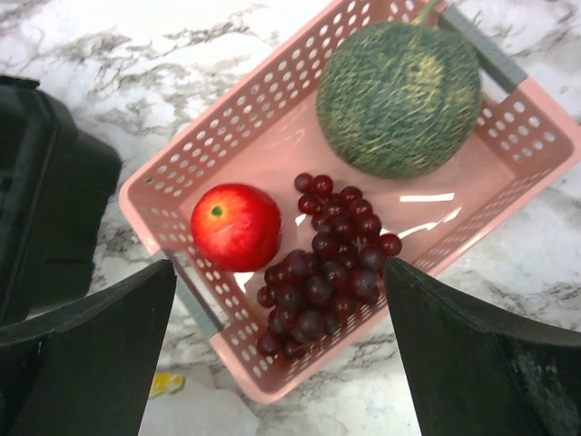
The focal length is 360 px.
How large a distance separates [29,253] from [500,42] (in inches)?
17.98

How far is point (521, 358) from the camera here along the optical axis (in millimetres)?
61

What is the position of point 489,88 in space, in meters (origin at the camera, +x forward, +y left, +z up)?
(0.272, -0.152, 0.101)

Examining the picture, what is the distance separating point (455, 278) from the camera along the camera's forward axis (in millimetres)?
318

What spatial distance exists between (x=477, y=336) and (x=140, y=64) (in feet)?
1.450

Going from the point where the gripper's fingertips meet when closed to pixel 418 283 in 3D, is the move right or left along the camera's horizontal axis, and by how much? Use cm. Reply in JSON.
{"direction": "right", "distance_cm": 4.5}

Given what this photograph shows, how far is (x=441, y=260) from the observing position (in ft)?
0.811

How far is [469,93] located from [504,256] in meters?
0.161

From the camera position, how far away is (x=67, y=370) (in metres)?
0.080

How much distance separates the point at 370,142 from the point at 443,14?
0.385 ft

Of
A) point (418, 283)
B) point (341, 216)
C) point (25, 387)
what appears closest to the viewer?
point (25, 387)

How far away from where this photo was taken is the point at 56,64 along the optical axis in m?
0.427

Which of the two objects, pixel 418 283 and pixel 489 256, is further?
pixel 489 256

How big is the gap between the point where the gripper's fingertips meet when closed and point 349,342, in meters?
0.128

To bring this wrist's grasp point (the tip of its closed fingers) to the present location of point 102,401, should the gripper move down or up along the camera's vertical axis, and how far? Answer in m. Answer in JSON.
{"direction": "down", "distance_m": 0.029}

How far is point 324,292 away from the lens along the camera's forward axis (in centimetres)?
26.6

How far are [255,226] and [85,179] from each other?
18.3 cm

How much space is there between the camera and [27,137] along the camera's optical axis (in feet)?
0.878

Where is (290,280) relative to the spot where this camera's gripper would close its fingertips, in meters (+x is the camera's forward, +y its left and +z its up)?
(0.119, -0.005, -0.026)

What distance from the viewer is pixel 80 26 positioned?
0.427m

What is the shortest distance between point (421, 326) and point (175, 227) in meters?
0.265

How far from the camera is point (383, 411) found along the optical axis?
0.315 metres

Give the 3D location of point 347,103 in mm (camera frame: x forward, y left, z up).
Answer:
(239, -36, 79)

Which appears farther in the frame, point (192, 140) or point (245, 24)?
point (245, 24)

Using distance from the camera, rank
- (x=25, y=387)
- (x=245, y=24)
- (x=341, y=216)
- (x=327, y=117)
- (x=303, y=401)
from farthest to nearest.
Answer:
(x=245, y=24) > (x=303, y=401) > (x=341, y=216) > (x=327, y=117) > (x=25, y=387)

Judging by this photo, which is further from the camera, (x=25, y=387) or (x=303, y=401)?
(x=303, y=401)

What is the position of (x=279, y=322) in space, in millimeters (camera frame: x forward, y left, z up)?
(283, 11, -82)
